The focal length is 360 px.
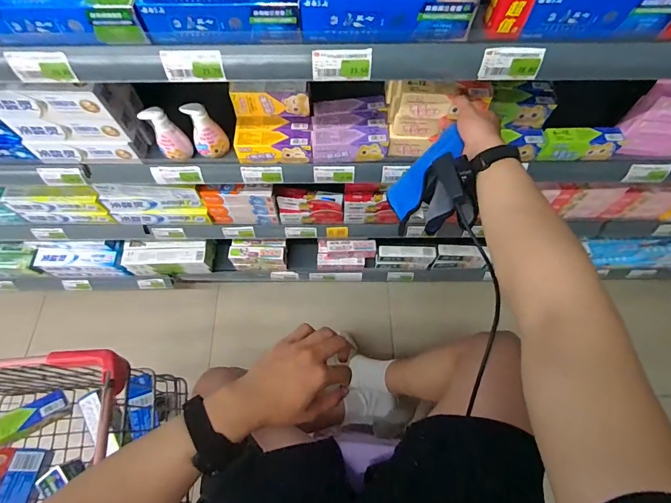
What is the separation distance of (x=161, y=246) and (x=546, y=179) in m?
0.97

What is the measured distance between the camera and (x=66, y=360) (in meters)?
0.44

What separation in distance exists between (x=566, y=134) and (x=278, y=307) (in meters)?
0.94

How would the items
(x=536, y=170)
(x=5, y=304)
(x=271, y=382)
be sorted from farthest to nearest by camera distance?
(x=5, y=304) → (x=536, y=170) → (x=271, y=382)

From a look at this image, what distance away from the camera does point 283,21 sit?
45.4cm

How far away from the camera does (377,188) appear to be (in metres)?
0.84

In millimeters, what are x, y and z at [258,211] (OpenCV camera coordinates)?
(-187, -97, 866)

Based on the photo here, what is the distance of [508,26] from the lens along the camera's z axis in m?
0.47

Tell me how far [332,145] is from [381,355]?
726 millimetres

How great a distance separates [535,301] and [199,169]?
621 mm

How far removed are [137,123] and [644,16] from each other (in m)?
0.79

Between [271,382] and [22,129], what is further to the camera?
[22,129]

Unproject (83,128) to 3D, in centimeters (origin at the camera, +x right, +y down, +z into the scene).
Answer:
(-43.0, -21.0, 61.4)

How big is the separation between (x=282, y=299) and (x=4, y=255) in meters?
0.79

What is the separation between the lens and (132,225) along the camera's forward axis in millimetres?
906

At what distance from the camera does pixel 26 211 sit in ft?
2.80

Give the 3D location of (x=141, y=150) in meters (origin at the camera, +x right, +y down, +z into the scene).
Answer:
(-0.369, -0.193, 0.684)

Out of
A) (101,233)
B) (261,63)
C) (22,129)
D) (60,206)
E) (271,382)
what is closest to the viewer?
(271,382)

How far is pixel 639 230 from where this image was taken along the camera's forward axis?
0.99 metres

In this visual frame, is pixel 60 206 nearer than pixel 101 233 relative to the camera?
Yes

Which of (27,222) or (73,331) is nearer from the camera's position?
(27,222)

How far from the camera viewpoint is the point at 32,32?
45.7cm

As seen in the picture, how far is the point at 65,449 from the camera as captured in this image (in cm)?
62.8
